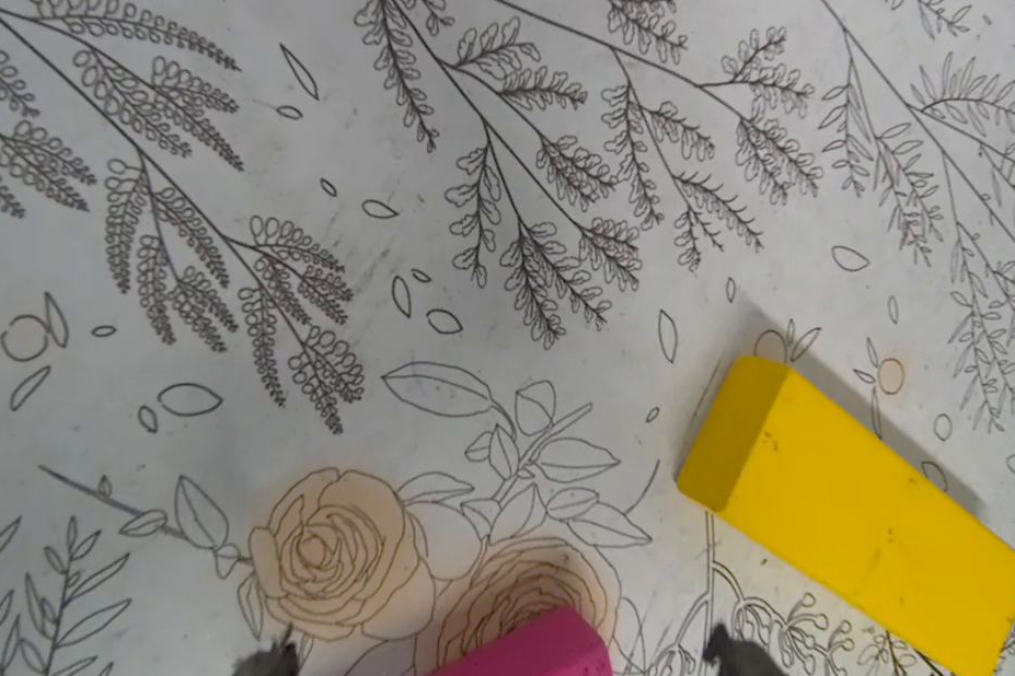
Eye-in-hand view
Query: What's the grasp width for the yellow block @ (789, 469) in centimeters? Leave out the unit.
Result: 2.9
